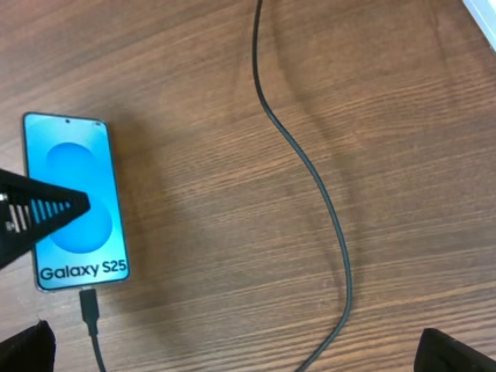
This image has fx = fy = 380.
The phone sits 22.7 centimeters from the gripper's fingertips.
